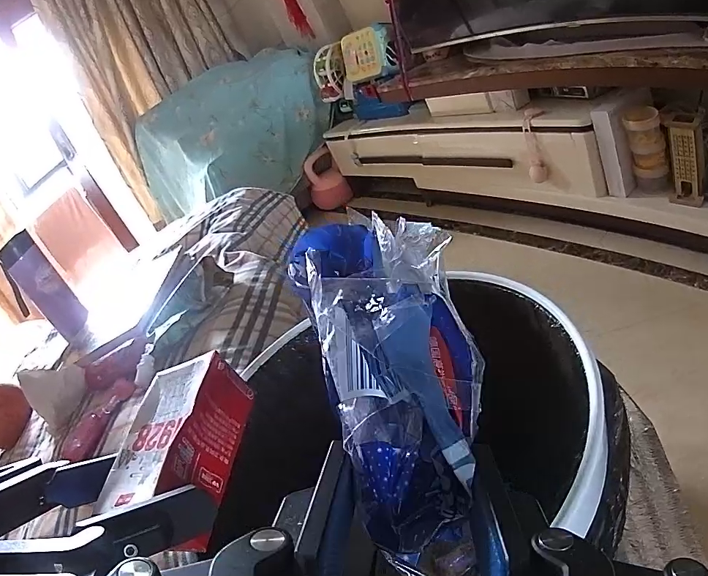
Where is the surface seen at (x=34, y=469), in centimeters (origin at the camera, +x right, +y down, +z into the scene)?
(-15.0, 7.6, 15.5)

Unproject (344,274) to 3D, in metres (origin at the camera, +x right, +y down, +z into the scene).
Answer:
(-0.003, -0.004, 0.128)

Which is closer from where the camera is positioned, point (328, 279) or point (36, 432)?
point (328, 279)

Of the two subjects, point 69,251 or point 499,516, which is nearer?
point 499,516

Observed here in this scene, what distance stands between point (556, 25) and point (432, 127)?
470 millimetres

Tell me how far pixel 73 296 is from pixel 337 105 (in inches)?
56.11

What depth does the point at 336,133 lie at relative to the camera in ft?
5.504

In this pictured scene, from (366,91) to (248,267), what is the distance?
1279 mm

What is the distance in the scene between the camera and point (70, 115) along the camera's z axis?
2070 millimetres

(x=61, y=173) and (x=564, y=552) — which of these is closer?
(x=564, y=552)

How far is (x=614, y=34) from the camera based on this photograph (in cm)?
79.9

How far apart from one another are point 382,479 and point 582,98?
1110mm

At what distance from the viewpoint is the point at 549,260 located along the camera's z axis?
1021mm

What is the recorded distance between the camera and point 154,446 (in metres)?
0.160

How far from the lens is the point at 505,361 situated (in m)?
0.230

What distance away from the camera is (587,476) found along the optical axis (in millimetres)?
116

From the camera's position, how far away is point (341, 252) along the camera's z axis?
0.131 metres

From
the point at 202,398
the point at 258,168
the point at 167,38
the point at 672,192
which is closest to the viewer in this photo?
the point at 202,398

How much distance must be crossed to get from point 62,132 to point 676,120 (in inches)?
110.47

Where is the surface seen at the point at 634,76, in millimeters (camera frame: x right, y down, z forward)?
(530, -439, 690)

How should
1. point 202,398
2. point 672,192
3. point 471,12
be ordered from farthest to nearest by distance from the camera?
point 471,12 > point 672,192 > point 202,398

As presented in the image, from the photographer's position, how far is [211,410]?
0.587ft

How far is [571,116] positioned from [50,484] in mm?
1077
